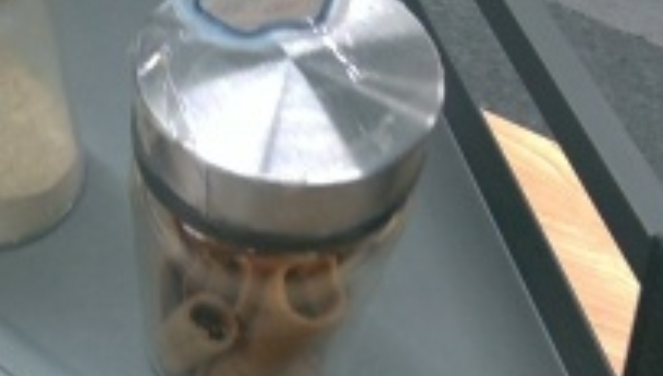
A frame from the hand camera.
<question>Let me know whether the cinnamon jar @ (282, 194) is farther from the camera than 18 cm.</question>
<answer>No</answer>
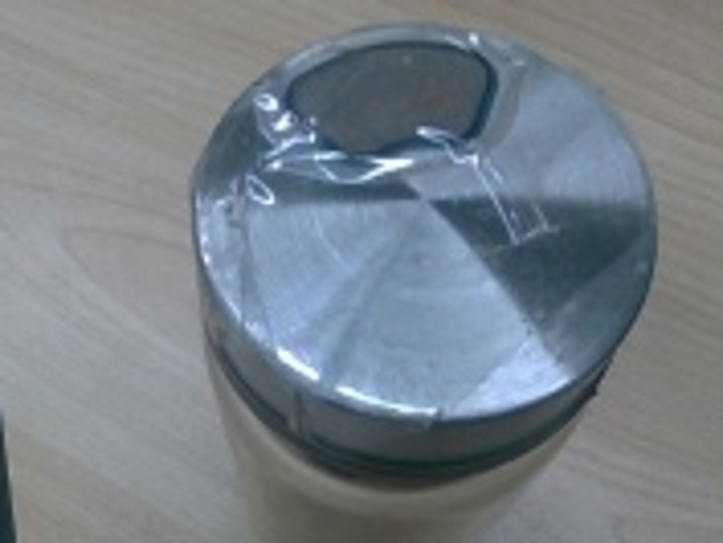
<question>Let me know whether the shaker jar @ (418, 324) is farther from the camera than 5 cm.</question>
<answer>Yes</answer>
